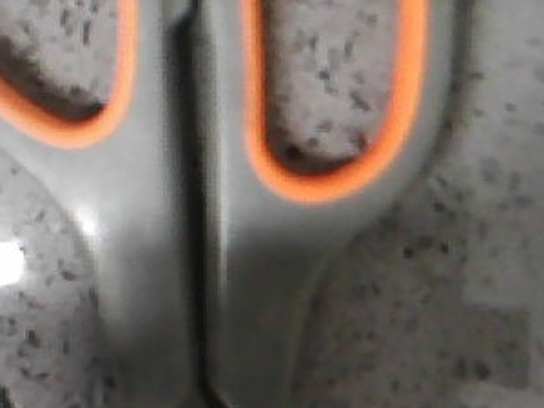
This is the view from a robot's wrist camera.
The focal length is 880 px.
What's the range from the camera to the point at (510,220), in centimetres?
14 cm.
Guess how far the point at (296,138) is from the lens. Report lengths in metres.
0.13 m.
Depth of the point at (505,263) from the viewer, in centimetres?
14 cm.
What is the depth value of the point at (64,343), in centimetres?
14 cm.
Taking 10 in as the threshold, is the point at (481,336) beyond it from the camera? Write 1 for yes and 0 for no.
0
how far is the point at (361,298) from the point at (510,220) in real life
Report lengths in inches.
1 in.
